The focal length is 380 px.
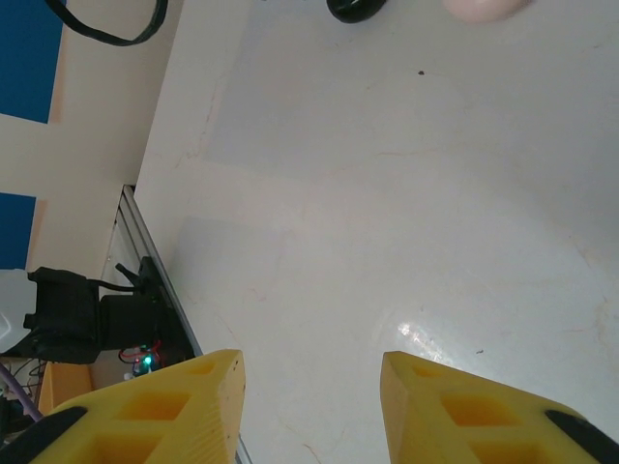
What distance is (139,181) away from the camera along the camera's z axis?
60.2cm

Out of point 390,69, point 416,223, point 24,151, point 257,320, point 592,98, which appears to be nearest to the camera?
point 592,98

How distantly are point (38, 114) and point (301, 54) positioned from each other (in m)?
0.469

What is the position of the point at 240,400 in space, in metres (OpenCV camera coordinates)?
(-0.016, 0.040, 0.090)

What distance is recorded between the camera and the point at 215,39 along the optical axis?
0.423m

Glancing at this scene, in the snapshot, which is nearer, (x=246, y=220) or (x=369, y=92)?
(x=369, y=92)

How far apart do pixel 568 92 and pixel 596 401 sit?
0.116 m

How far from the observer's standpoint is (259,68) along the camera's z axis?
0.338m

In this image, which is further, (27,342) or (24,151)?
(24,151)

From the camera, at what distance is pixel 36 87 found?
0.534 metres

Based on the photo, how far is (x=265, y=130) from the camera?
0.321 meters

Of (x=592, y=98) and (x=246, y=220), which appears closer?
(x=592, y=98)

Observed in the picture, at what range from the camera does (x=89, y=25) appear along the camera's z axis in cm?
54.2

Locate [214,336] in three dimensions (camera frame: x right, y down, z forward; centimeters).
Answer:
(-8.7, 10.0, 35.7)

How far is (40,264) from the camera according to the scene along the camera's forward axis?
0.657 metres

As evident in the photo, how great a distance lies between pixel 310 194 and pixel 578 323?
0.171 m

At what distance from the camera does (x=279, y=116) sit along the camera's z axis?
30.7 centimetres

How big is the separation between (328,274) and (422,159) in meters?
0.093

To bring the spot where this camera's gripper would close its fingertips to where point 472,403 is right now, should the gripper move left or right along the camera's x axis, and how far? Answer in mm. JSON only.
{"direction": "right", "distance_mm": 29}

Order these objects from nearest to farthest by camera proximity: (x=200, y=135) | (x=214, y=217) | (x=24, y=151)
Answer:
(x=214, y=217), (x=200, y=135), (x=24, y=151)

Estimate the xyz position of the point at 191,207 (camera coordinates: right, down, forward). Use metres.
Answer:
(-0.129, -0.026, 0.428)

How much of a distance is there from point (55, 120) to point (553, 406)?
683mm

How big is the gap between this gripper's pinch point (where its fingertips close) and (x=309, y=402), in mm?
172

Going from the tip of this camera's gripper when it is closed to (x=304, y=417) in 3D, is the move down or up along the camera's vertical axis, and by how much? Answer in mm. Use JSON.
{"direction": "down", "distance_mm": 89}

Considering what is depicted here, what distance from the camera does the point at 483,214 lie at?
17.0 centimetres

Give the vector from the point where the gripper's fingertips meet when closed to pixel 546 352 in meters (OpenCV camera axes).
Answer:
(0.092, 0.013, 0.052)

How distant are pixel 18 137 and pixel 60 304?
1.076 ft
